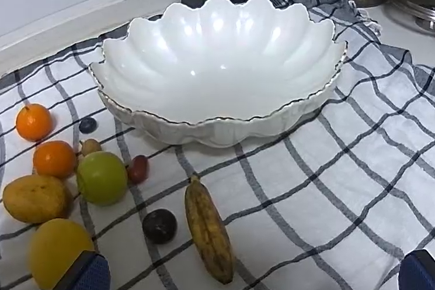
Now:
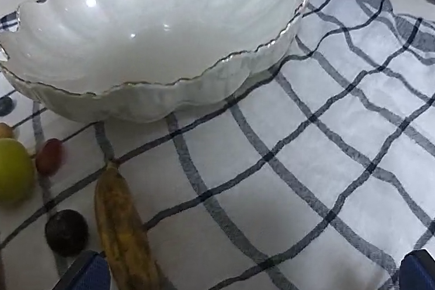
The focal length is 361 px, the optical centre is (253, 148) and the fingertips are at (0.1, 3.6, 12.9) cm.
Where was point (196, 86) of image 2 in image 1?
[265, 123]
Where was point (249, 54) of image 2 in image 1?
[304, 101]
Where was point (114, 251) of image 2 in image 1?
[204, 237]
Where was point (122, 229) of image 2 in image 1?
[211, 222]
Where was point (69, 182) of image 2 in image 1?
[156, 190]
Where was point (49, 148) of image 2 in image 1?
[138, 162]
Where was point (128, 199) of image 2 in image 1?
[211, 202]
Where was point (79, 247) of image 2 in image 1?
[169, 237]
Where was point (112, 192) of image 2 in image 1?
[201, 196]
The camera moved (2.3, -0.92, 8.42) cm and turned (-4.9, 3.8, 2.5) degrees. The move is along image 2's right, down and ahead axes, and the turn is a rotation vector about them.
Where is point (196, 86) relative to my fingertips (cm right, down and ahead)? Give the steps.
In image 1: (265, 123)
Lens distortion: small
Without the rotation = (265, 123) rotated by (4.9, -3.8, -2.5) degrees = (239, 92)
Shift in x = 239 - 196 = 43 px
Pixels from centre = 239 - 253 = -14 px
Depth = (focal length · move right - pixels from centre · move ahead) / shift = (361 · 2.3 - (-14) · 8.42) / 43 = (830.3 - (-117.88)) / 43 = 948.18 / 43 = 22.1 cm
Right of the camera ≈ -3.6 cm
Down from the camera ≈ -3.9 cm
Offset = (right, down, depth) - fingertips = (-3.6, -3.9, 22.1) - (0.1, 3.6, 12.9) = (-3.7, -7.5, 9.2) cm
Is that point where the fingertips would close? no
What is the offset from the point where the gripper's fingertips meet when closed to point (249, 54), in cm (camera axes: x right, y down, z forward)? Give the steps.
In image 1: (304, 101)
Lens distortion: small
Without the rotation = (304, 101) rotated by (4.9, -3.8, -2.5) degrees = (278, 68)
Shift in x = 278 - 249 = 29 px
Pixels from centre = 278 - 253 = 25 px
Depth = (focal length · move right - pixels from centre · move ahead) / shift = (361 · 2.3 - 25 · 8.42) / 29 = (830.3 - 210.5) / 29 = 619.8 / 29 = 21.4 cm
Right of the camera = (x - centre x) · depth / focal length = (249 - 253) · 21.4 / 361 = -0.2 cm
Down from the camera = (y - centre y) · depth / focal length = (54 - 148) · 21.4 / 361 = -5.6 cm
Offset = (right, down, depth) - fingertips = (-0.2, -5.6, 21.4) - (0.1, 3.6, 12.9) = (-0.3, -9.2, 8.5) cm
Is that point where the fingertips would close? no
